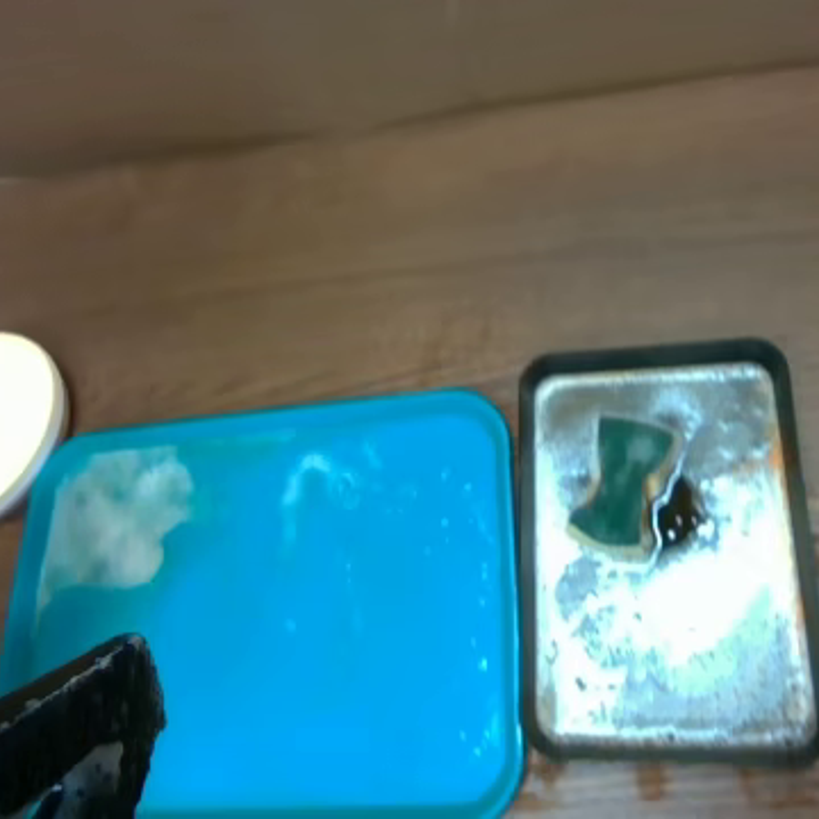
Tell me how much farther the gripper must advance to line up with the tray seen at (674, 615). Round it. ~0.31m
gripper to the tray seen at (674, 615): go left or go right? Right
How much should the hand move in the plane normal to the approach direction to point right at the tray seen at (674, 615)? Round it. Right 0.11m, down 0.25m
